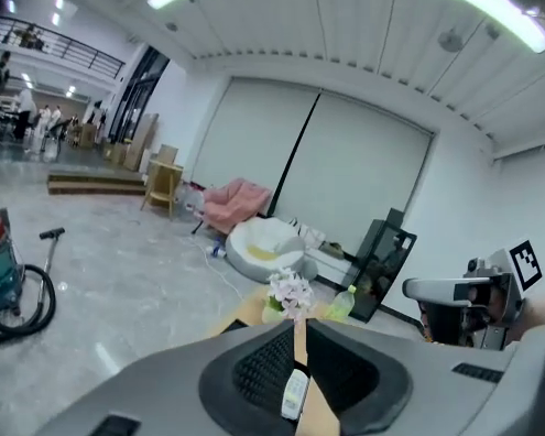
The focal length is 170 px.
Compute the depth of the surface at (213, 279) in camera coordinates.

4.6 ft.

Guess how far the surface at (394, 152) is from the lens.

6.0 ft.

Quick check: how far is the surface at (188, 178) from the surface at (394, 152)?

11.0 ft.

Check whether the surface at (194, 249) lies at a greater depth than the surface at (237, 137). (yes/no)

No.

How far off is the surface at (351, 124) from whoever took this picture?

6.7 ft.

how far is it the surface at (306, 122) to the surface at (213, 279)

7.7 ft.

